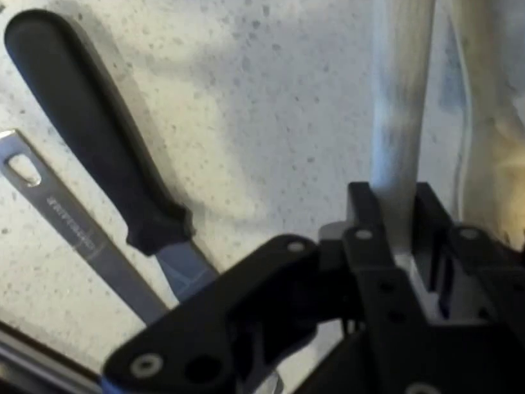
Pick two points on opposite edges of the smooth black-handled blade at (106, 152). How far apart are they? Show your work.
True span ≈ 3.0 cm
Endpoints: (84, 167), (137, 133)
Apparent span = √((137 − 84)² + (167 − 133)²) = 63 px
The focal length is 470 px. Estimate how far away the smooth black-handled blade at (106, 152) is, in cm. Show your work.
Depth = focal length × true span ÷ apparent span = 470 × 3.0 ÷ 63 = 22.4 cm
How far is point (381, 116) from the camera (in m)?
0.144
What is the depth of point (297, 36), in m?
0.237
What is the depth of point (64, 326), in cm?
28.4
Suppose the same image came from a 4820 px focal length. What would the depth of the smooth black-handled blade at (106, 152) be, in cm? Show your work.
Depth = focal length × true span ÷ apparent span = 4820 × 3.0 ÷ 63 = 229.5 cm
